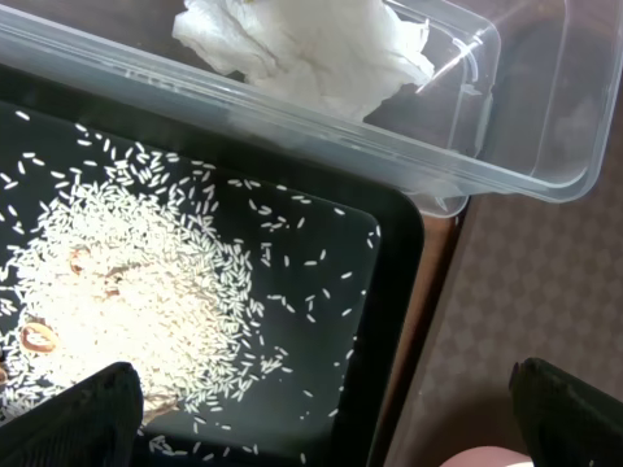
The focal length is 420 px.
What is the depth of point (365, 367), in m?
0.26
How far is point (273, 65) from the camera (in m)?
0.23
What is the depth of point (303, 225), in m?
0.26
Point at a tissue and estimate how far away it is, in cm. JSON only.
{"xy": [327, 52], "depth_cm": 23.5}
